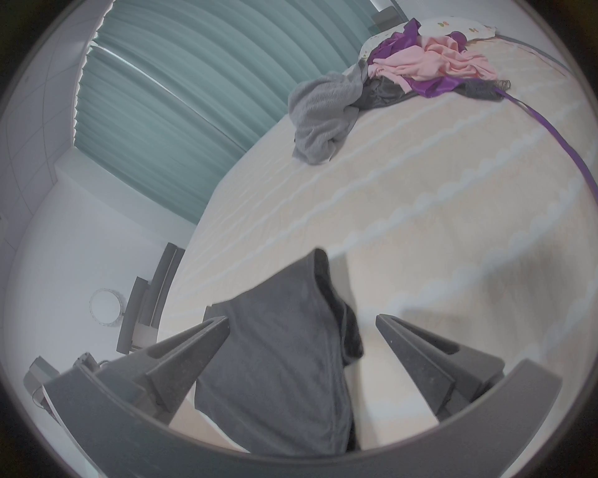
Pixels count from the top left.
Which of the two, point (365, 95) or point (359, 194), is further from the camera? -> Point (365, 95)
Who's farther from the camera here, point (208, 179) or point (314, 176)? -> Point (208, 179)
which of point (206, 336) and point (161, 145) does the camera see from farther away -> Point (161, 145)
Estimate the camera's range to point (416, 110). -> 0.18 m
